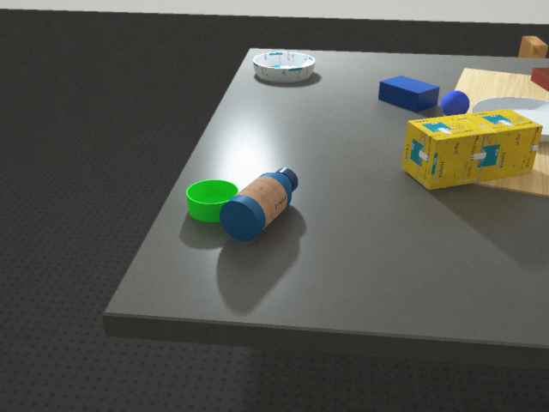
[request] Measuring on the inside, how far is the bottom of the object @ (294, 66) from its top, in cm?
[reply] 2.5
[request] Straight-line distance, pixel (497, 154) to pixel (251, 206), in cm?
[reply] 32.4
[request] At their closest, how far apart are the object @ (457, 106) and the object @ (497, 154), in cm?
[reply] 12.1
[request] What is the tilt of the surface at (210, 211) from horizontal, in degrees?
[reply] 87
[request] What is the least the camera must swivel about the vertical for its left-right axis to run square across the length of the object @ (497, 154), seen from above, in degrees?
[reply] 71
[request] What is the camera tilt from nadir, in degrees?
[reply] 61
